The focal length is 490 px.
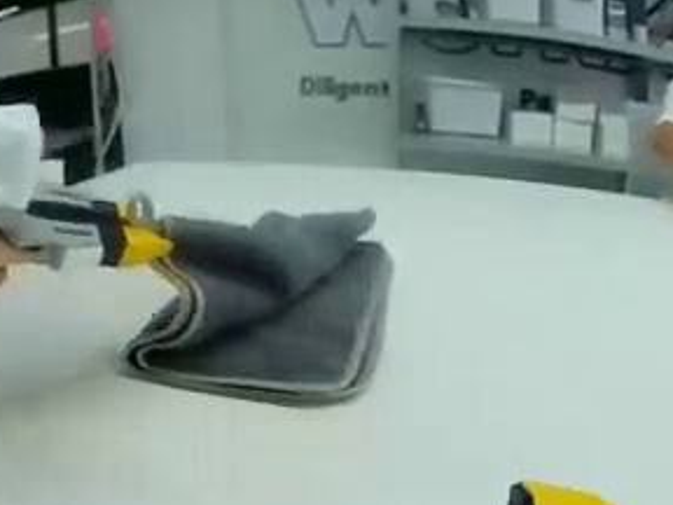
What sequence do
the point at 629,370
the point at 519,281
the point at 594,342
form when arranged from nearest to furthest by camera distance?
the point at 629,370 < the point at 594,342 < the point at 519,281

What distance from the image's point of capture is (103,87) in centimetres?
261.7

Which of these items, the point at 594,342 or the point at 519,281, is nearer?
the point at 594,342

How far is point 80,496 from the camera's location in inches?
9.40

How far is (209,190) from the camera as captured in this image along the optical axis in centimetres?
98.1

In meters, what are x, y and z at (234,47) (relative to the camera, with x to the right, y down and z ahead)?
(-0.558, -1.225, 2.735)

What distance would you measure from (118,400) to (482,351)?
313 millimetres

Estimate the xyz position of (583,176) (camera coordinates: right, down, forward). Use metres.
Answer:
(1.469, -0.432, 2.630)

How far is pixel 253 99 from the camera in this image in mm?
2842

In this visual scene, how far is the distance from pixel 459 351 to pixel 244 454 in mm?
220

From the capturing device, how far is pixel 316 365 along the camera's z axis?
1.259 ft

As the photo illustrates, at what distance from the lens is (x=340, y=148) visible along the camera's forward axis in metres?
2.904

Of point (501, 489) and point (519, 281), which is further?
point (519, 281)

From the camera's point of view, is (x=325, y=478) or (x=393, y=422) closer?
(x=325, y=478)

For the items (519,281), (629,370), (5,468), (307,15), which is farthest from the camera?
(307,15)

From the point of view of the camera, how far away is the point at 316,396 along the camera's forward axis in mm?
356

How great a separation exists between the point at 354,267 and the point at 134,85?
8.887ft

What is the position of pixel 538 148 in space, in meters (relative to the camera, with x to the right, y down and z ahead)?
(1.036, -0.508, 2.312)

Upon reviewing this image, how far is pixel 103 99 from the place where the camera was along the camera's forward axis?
2.649 metres

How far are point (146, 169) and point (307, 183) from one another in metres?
0.474

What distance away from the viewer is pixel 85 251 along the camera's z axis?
0.306 meters

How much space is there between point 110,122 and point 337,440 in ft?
9.534

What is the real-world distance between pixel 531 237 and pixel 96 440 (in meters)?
0.693
